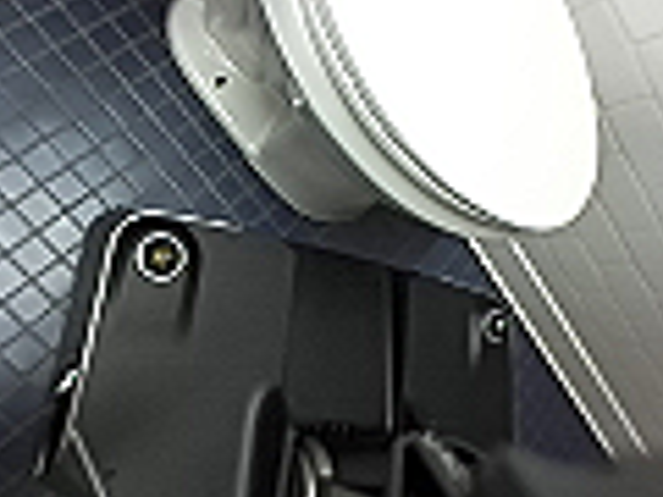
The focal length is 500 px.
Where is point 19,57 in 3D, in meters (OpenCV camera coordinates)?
(-0.481, -0.294, 0.772)

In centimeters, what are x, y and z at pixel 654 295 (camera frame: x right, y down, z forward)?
(63.2, 9.2, 95.7)

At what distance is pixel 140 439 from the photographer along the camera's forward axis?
541 mm

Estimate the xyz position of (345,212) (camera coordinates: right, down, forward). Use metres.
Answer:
(0.027, -0.070, 0.980)

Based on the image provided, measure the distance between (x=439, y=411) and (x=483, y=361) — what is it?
0.11 metres

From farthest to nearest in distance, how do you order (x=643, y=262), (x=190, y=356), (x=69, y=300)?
(x=643, y=262) > (x=69, y=300) > (x=190, y=356)

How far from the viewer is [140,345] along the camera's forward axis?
56.0cm

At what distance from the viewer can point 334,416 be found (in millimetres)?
685

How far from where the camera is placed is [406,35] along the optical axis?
0.52 metres

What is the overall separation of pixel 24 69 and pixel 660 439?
5.282ft

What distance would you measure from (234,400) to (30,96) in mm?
577

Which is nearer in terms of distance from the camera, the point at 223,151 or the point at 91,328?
the point at 91,328

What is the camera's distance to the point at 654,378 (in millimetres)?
1116

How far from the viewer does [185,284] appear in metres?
0.59

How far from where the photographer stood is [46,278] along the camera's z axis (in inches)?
29.93

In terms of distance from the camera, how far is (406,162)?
0.53 m

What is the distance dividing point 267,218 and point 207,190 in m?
0.12

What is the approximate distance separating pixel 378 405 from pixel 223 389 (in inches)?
9.64

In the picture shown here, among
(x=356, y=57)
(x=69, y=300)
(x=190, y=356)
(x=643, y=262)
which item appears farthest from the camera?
(x=643, y=262)

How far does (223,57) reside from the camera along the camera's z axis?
0.90m

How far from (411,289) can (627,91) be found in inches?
17.04

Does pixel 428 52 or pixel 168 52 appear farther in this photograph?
pixel 168 52

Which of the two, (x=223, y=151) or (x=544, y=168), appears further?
(x=223, y=151)
